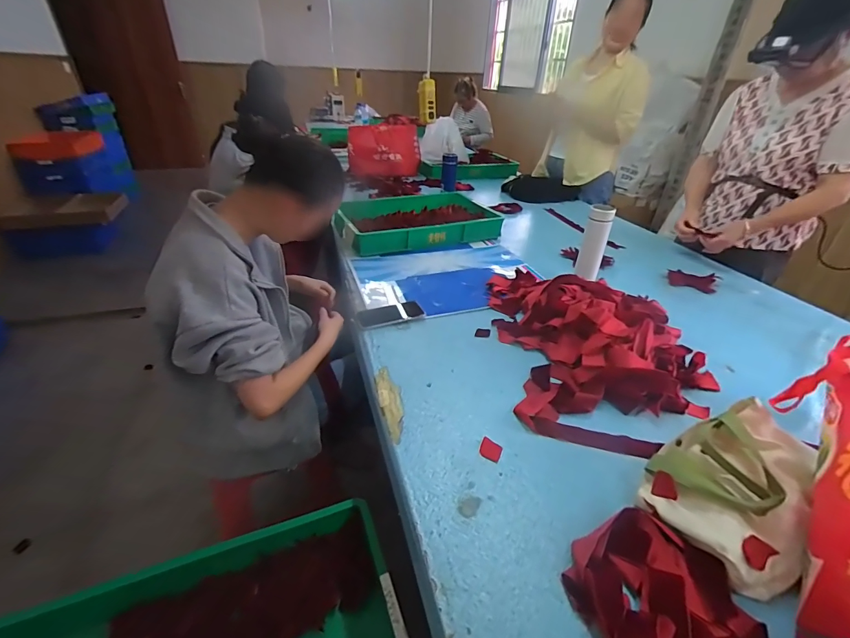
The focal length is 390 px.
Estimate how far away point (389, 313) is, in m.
0.95
